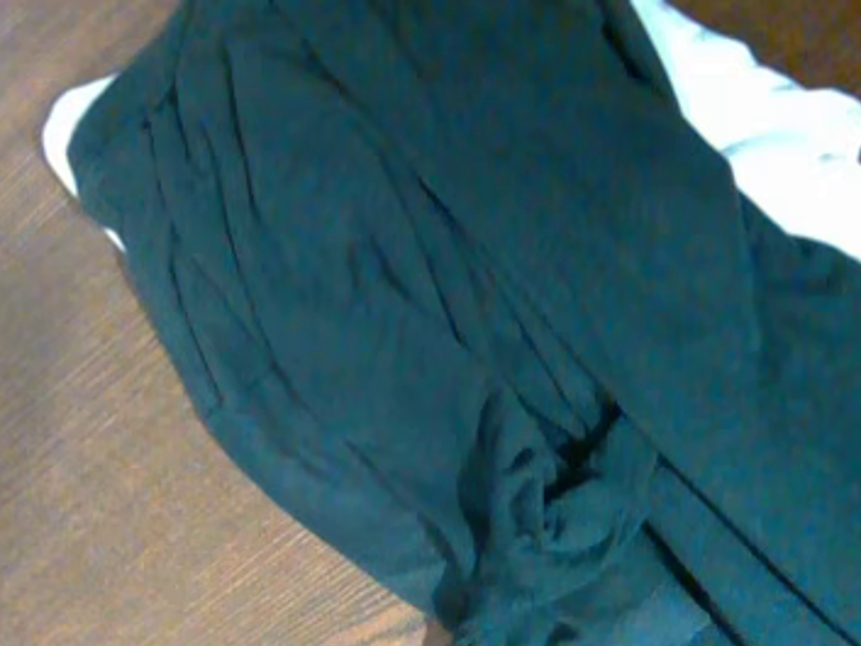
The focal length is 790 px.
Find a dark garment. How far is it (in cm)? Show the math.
Location: (596, 405)
Opposite edges: (453, 631), (829, 249)
Apparent size = √((829 - 453)² + (631 - 249)²) = 536 px
Actual size ≈ 23.8 cm
Distance from the camera = focal length × actual size / apparent size = 790 × 23.8 / 536 = 35.1 cm
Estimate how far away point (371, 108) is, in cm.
37.1
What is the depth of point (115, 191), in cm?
37.9
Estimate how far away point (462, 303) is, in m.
0.354
